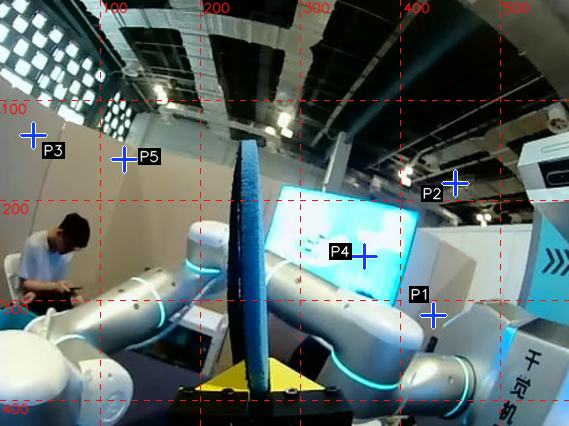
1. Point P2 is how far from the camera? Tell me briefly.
The z-distance from the camera to point P2 is 21.1ft.
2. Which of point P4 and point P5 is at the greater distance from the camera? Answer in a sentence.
In this photo, of point P4 and point P5, the more distant one is point P5.
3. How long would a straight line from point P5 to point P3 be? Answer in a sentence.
The actual distance between point P5 and point P3 is close to 3.5ft.
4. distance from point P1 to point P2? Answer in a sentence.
The direct distance between point P1 and point P2 works out to 17.7ft.
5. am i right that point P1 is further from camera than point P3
yep
